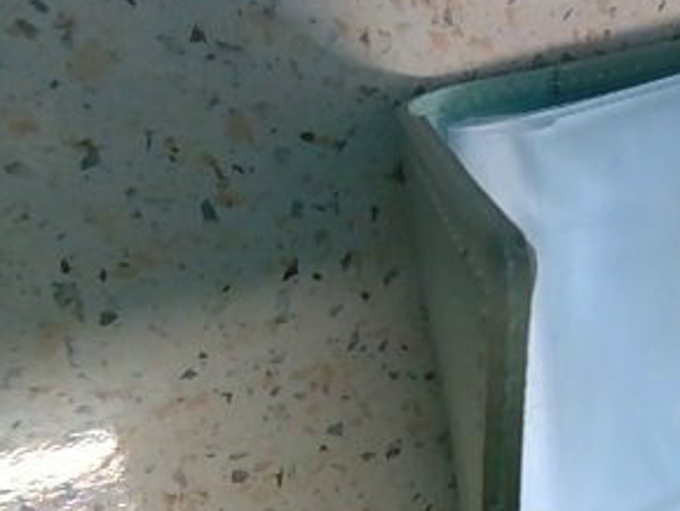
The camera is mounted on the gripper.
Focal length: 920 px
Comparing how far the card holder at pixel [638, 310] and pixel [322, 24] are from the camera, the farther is the card holder at pixel [638, 310].
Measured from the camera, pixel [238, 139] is 0.127 m away.
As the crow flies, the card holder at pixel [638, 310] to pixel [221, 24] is 0.091 m.
